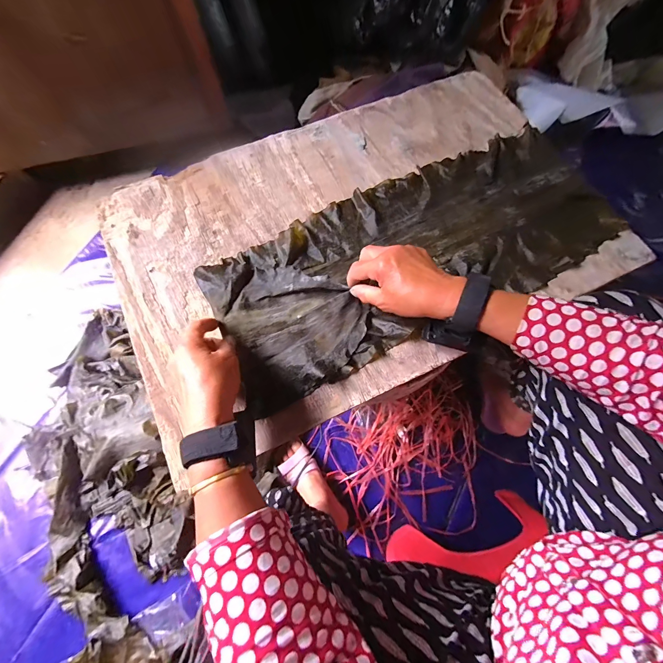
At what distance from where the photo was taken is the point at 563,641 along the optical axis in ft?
0.689

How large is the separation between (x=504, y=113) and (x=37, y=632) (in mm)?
1363

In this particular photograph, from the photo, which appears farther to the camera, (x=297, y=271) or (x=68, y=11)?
(x=68, y=11)

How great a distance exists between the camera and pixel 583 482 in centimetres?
35.2

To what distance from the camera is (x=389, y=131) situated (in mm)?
515

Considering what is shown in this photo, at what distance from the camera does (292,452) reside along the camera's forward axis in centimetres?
70.5

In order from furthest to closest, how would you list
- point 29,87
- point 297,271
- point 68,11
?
point 29,87, point 68,11, point 297,271

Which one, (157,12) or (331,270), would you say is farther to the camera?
(157,12)

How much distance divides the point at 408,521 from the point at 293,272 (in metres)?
0.617

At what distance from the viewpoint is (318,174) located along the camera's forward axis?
1.579 feet

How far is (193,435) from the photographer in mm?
257

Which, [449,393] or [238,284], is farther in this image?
[449,393]

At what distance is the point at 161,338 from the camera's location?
40.2 cm

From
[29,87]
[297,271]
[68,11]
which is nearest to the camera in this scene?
[297,271]

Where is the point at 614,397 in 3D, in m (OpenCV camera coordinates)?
(0.256, 0.060, 0.275)

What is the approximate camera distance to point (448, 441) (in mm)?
722

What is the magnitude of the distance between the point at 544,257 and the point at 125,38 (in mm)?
938

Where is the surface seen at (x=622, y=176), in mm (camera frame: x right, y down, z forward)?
(945, -503, 987)

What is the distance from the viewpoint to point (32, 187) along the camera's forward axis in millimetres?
930

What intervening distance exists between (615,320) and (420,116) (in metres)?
0.455

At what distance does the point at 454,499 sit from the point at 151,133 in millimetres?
1256

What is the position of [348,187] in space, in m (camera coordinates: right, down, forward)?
(0.027, -0.224, 0.472)

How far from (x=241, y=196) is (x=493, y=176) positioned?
1.284ft
